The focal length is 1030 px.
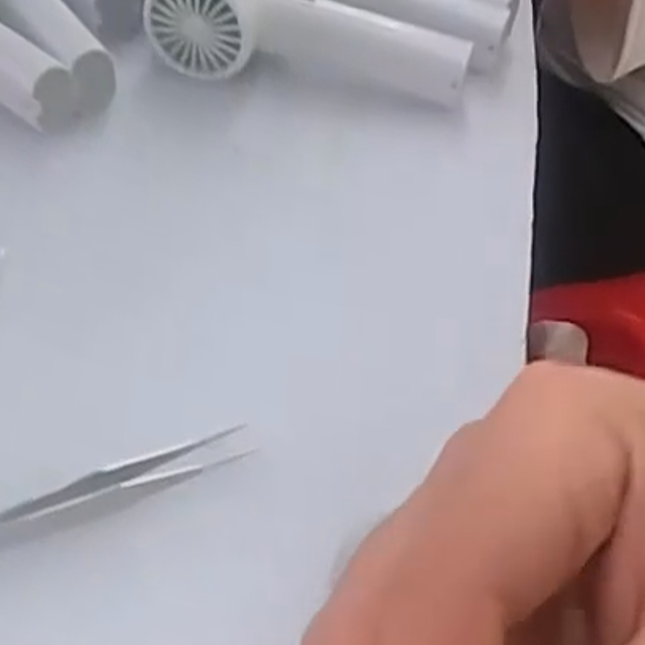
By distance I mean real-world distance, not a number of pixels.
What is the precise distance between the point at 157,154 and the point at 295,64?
3.71 inches

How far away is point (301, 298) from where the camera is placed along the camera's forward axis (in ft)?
2.085

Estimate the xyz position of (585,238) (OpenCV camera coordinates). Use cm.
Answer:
(21.2, -6.8, 82.1)

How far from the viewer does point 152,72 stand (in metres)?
0.514

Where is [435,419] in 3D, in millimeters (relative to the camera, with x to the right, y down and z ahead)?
(78, 67, 708)

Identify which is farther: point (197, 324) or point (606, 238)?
point (606, 238)

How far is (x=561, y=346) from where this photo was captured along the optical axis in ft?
4.406

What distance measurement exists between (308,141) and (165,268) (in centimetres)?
13.1

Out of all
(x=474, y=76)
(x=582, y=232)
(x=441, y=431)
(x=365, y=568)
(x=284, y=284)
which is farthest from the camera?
(x=582, y=232)

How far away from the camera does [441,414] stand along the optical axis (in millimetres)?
706

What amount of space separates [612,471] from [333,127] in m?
0.396

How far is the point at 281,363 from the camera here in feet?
2.210

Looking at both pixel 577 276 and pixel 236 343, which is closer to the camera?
pixel 236 343

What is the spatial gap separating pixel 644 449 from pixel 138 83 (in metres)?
0.411

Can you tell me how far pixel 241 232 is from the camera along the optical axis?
0.597 m

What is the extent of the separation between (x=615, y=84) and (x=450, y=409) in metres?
0.289

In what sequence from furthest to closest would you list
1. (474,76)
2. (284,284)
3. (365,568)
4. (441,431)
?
(441,431) → (284,284) → (474,76) → (365,568)

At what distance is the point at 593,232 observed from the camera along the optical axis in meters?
0.815

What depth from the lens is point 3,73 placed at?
0.456 metres

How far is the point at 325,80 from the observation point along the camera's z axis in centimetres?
51.4

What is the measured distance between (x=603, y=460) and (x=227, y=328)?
0.506 metres

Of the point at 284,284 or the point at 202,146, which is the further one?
the point at 284,284

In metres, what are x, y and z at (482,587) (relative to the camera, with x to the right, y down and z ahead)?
(0.023, 0.038, 0.144)
